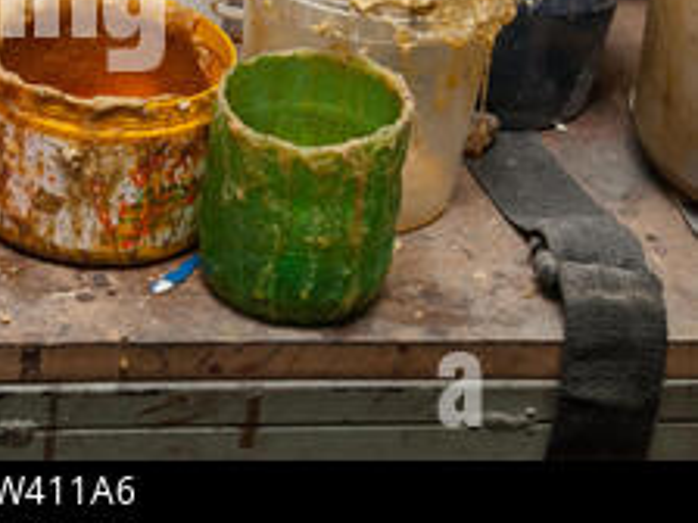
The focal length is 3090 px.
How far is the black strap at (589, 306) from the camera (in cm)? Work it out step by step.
Edge pixels: (536, 135), (622, 460)
Real span ≈ 13.4 cm
Span in the image = √((622 − 536)² + (460 − 135)²) = 336 px
Distance from the camera = focal length × real span / span in the image = 3090 × 13.4 / 336 = 123.2 cm
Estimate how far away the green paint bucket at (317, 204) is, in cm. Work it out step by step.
Edge pixels: (305, 49), (305, 326)
Real span ≈ 10.8 cm
Span in the image = 326 − 49 = 277 px
Distance from the camera = focal length × real span / span in the image = 3090 × 10.8 / 277 = 120.5 cm
